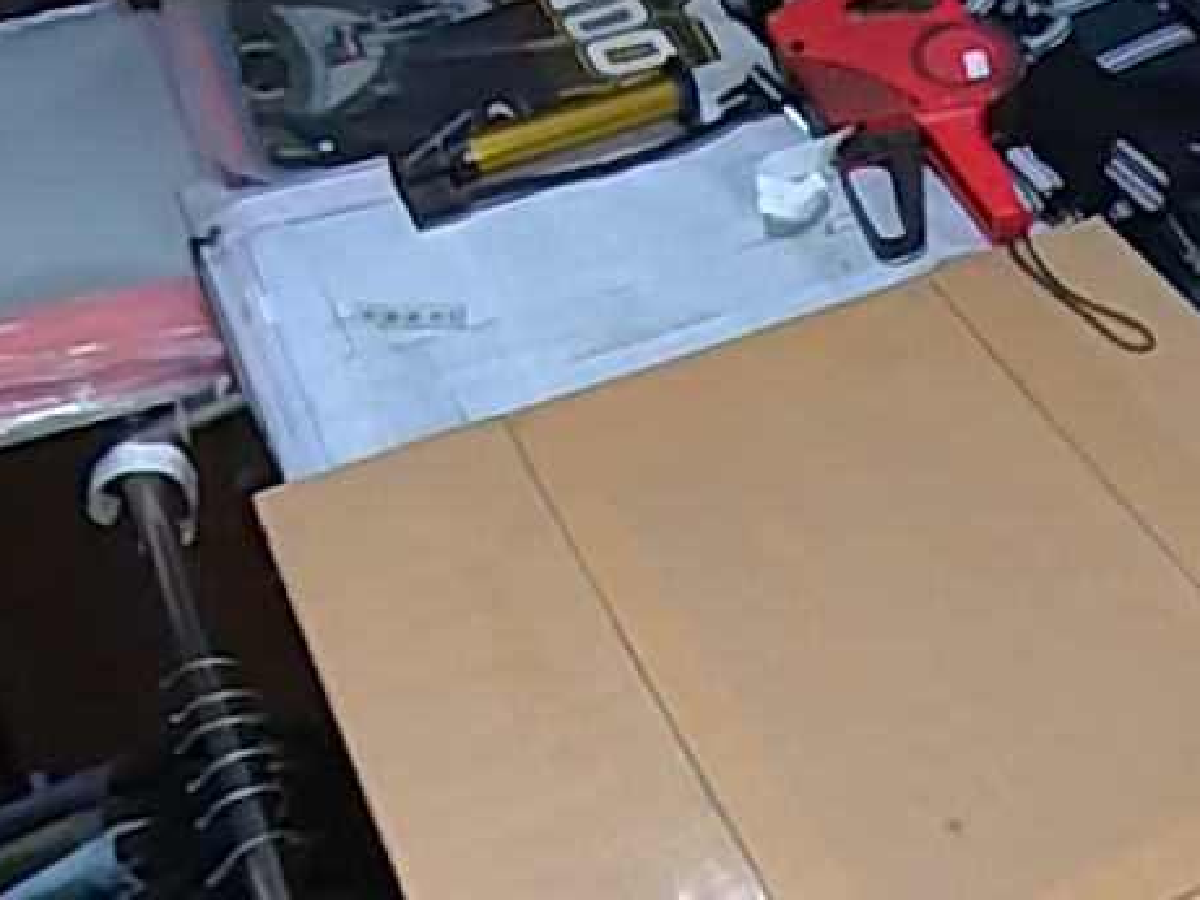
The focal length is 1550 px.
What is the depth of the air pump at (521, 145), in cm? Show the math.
Edge pixels: (399, 192), (690, 79)
Actual size ~ 19.1 cm
Apparent size = sqrt((690 - 399)**2 + (192 - 79)**2) = 312 px
Depth = focal length * actual size / apparent size = 1550 * 19.1 / 312 = 94.9 cm
